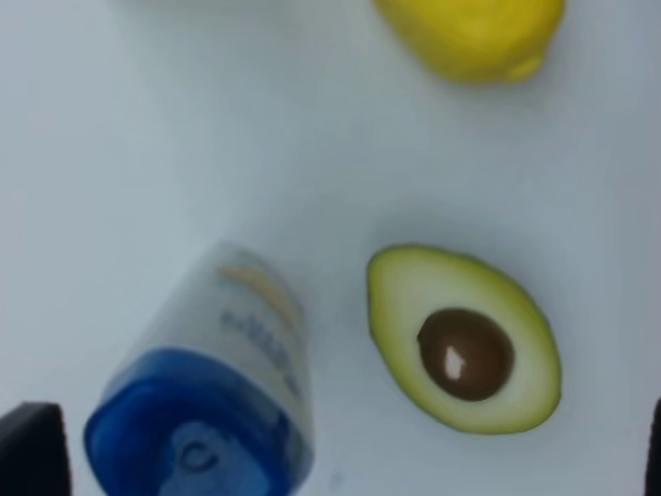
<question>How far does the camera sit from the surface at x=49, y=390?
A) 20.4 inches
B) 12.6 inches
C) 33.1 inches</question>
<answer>B</answer>
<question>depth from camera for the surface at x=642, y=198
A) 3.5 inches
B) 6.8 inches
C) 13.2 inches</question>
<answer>C</answer>
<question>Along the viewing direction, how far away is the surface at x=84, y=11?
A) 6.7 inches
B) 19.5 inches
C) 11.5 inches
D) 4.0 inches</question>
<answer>C</answer>
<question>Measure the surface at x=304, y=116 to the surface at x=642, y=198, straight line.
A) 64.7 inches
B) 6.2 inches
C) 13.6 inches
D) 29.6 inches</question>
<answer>B</answer>
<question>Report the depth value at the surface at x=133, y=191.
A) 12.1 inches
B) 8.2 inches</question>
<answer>A</answer>
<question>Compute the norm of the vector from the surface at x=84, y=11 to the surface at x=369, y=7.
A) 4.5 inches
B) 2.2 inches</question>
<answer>A</answer>
